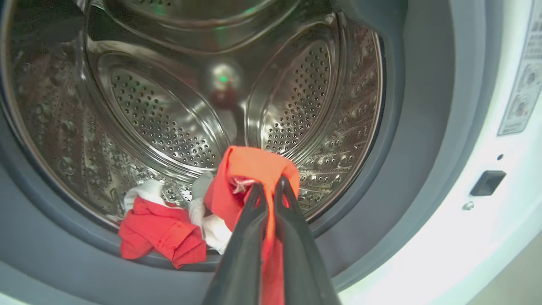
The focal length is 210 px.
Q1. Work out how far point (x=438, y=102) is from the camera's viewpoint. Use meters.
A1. I'd estimate 0.099 meters.

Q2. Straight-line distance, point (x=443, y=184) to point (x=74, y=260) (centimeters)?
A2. They're about 26.3 centimeters apart.

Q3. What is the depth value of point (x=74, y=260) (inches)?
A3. Roughly 6.1 inches from the viewpoint.

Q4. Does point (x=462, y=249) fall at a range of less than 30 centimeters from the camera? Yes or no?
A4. yes

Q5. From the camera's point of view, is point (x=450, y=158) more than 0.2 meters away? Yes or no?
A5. no

